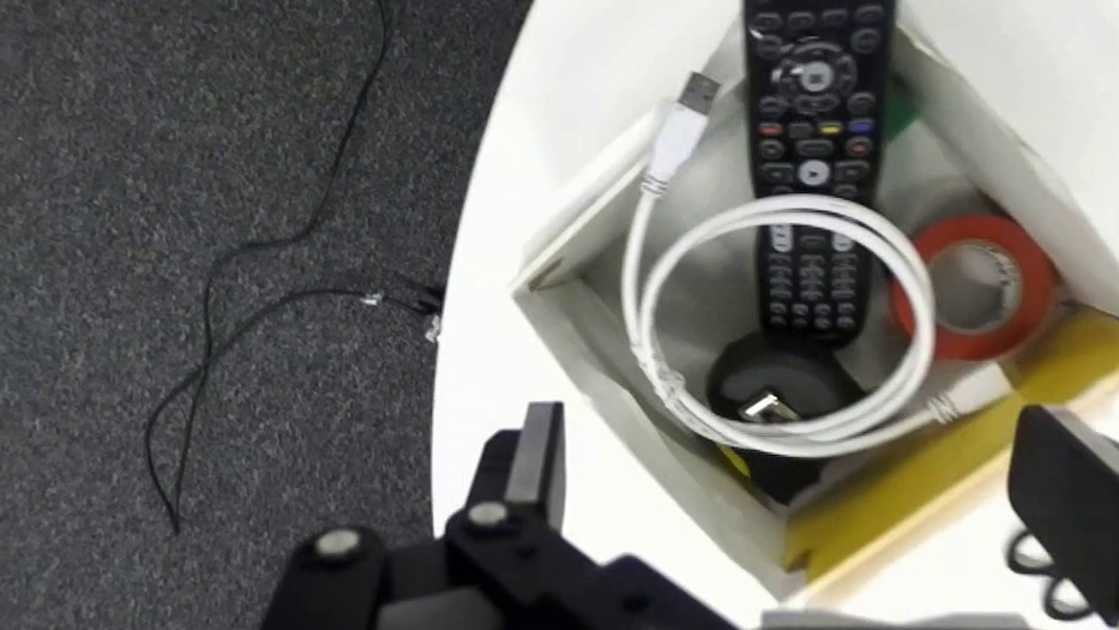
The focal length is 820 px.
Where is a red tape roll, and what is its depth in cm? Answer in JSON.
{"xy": [985, 238], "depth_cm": 36.3}
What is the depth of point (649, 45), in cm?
40.6
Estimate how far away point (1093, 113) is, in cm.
36.6
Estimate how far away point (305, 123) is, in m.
1.278
